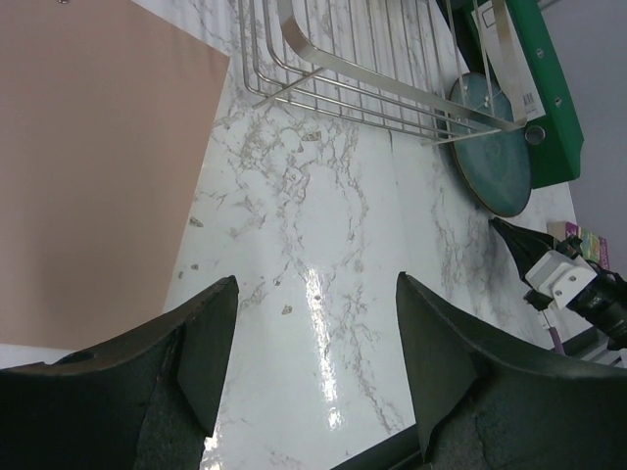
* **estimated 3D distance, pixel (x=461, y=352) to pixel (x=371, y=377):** 12.3 in.
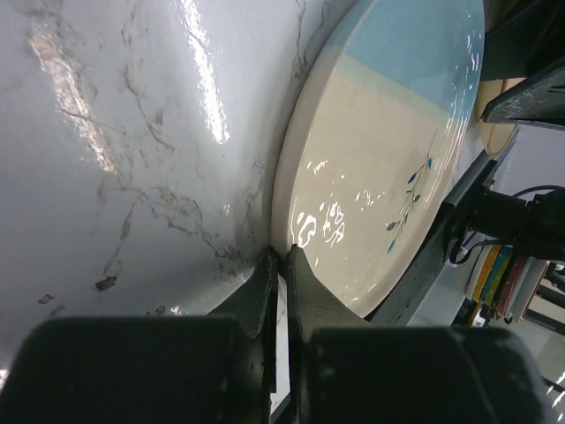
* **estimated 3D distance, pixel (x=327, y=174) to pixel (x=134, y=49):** 3.8 in.
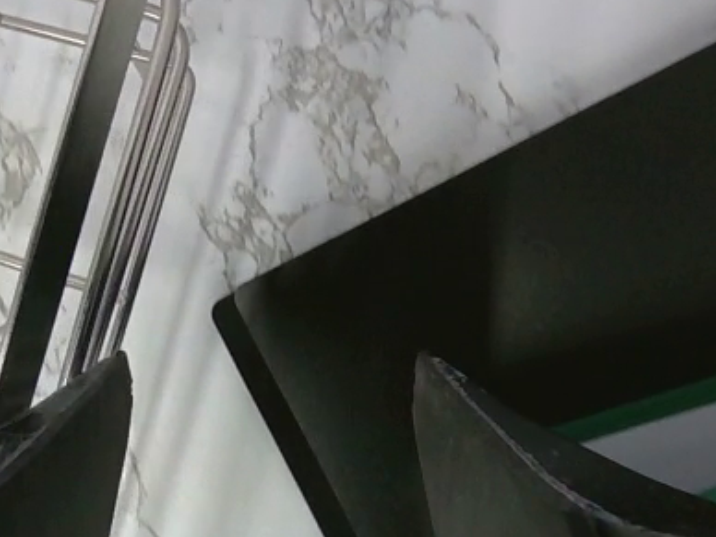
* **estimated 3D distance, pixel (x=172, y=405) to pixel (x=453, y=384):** 4.5 in.
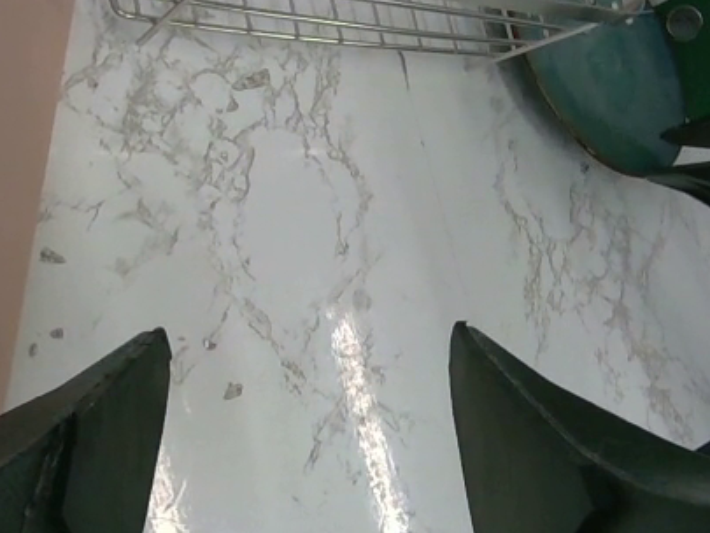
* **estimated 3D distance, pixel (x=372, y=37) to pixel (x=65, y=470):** 15.4 in.
